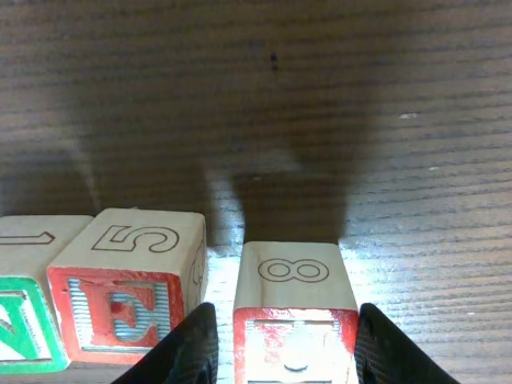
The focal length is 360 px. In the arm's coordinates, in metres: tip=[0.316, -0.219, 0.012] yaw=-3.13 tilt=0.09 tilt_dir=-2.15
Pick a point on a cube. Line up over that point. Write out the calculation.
Cube: at (296, 314)
Going straight down, the gripper lands at: (279, 323)
Error right in the image ~ 0.003 m
Error up in the image ~ 0.012 m
Image right, in the arm's axes = (cos(yaw), sin(yaw)) = (cos(-3.13), sin(-3.13)) = (-1.000, -0.012)
Image up, in the arm's axes = (-sin(yaw), cos(yaw)) = (0.012, -1.000)
Move = error right * image right + error up * image up = 0.003 * (-1.000, -0.012) + 0.012 * (0.012, -1.000) = (-0.003, -0.012) m
New position = tip + move = (0.316, -0.219) + (-0.003, -0.012) = (0.313, -0.231) m
Distance to move = sqrt((-0.003)**2 + (-0.012)**2) = 0.012 m
Lined up before the move (within 0.02 m)? 0.012 < 0.02, so yes
